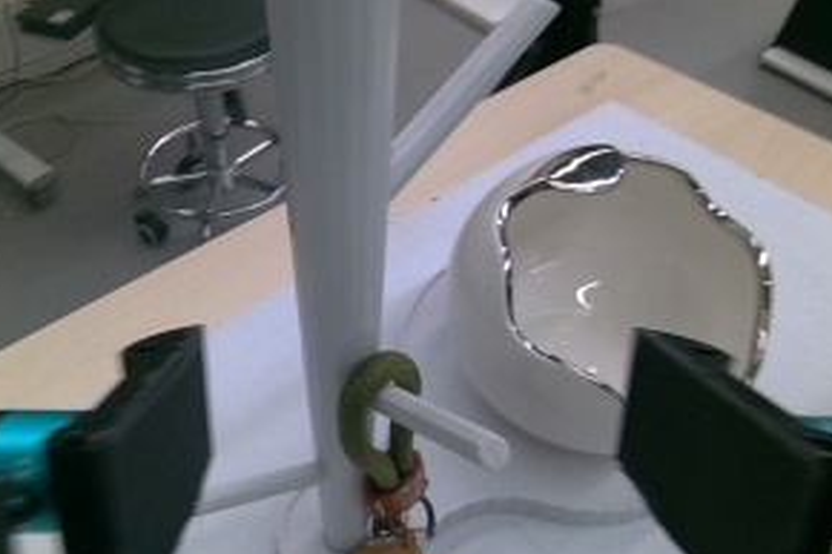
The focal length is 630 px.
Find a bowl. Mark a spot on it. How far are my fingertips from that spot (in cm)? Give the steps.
Where the fingertips would meet: at (409, 380), depth ≈ 11.4 cm
Bowl: at (603, 251), depth ≈ 30.6 cm
Forward = object depth - fingertip depth = 30.6 - 11.4 = 19.2 cm
Right of the fingertips ≈ 11.2 cm
Down from the fingertips ≈ -5.1 cm
Total distance = √(forward² + right² + down²) = √(19.2² + 11.2² + (-5.1)²) = 22.8 cm
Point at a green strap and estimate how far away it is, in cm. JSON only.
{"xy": [388, 368], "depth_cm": 15.1}
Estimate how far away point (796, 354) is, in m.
0.338
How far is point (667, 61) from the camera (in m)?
1.791
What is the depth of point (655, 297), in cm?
29.4
